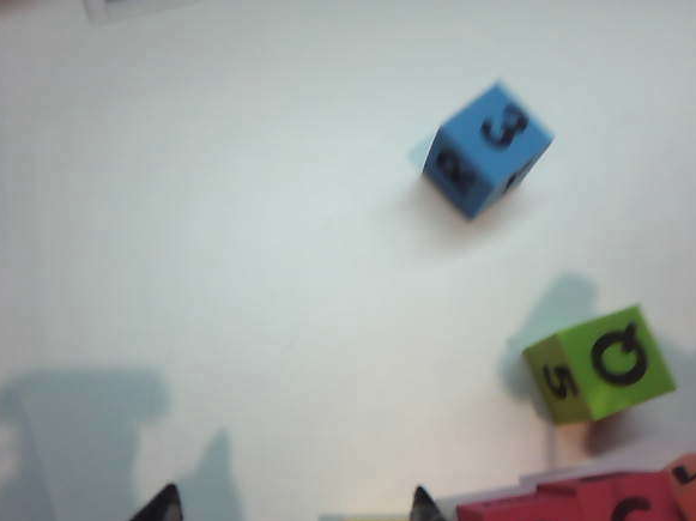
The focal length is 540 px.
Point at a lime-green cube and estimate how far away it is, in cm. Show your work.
Position in the image: (599, 365)
Endpoints: (542, 390), (656, 345)
Size in pixels = sqrt((656 - 542)^2 + (390 - 345)^2) = 123 px
True size ≈ 6.8 cm
Distance = focal length * true size / size in pixels = 540 * 6.8 / 123 = 29.9 cm
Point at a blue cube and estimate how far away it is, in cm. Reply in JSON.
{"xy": [483, 152], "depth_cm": 32.4}
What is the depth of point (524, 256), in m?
0.364
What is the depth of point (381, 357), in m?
0.339
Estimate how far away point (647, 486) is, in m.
0.280
